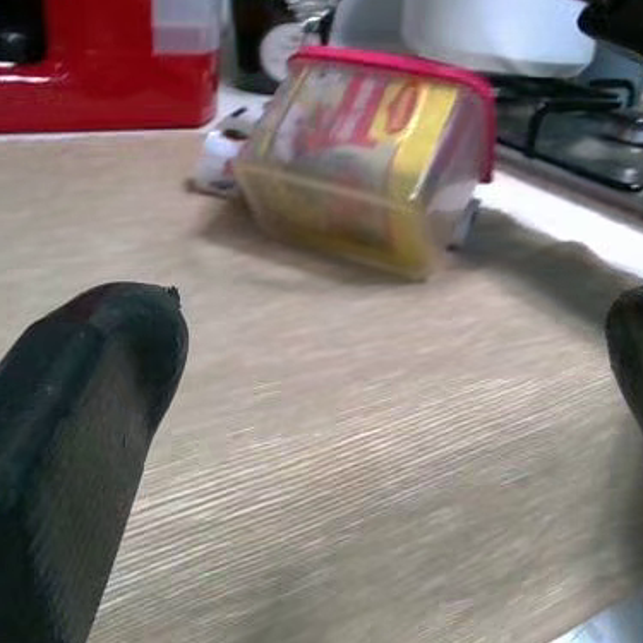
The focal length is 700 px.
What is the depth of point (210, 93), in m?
0.504
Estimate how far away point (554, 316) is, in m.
0.260
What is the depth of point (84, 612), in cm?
7.1
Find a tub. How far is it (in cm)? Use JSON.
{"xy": [364, 165], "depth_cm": 26.1}
